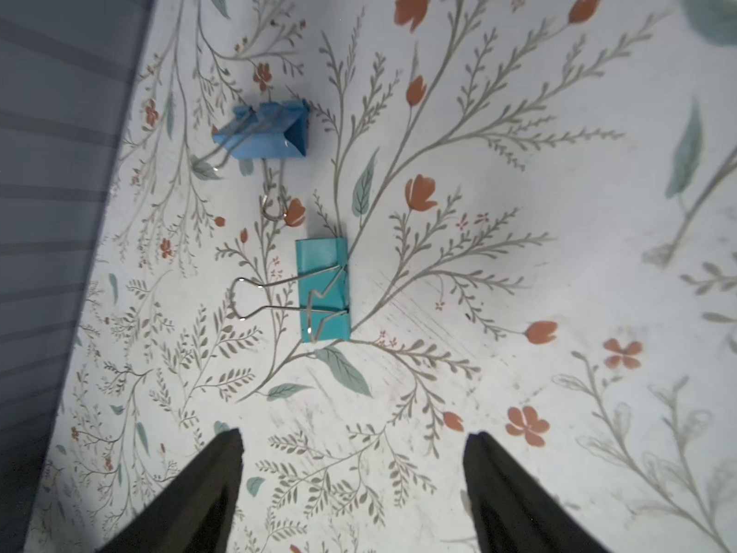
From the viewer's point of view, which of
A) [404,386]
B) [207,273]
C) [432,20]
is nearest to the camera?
[432,20]

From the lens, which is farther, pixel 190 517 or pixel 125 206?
pixel 125 206

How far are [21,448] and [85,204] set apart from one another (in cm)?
39.1

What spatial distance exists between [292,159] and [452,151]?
0.087 m

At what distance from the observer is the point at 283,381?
197mm

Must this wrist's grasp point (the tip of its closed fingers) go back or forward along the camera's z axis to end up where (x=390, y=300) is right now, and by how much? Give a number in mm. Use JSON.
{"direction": "forward", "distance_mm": 61}

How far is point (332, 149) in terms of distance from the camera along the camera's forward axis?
0.522 feet

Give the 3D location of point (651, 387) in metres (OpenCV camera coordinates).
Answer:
(0.102, 0.038, 0.118)

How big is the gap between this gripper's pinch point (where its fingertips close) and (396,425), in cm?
7.6

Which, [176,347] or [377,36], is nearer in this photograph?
[377,36]

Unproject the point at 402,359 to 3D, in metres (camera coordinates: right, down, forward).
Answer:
(0.017, 0.039, 0.159)

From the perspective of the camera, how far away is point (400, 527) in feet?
0.570

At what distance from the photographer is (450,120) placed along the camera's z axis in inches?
5.26

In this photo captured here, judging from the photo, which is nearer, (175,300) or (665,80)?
(665,80)

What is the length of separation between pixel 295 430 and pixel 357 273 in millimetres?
107

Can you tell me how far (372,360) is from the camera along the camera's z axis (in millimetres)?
166

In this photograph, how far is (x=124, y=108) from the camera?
260mm

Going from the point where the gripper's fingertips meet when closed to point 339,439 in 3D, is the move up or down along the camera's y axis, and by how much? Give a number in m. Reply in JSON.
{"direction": "down", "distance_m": 0.040}

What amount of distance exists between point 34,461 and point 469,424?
668 millimetres

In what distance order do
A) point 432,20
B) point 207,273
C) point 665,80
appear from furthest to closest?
point 207,273 > point 432,20 > point 665,80

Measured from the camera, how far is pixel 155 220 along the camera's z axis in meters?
0.232

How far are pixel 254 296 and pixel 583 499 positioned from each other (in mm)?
189

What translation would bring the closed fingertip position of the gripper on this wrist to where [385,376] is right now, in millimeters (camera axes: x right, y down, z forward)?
(12, 0, 68)

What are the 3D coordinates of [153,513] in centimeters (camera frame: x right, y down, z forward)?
(-4.5, 4.6, 6.4)

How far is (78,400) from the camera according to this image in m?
0.337

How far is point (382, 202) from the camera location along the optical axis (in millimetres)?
152

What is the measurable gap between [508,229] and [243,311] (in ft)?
0.538
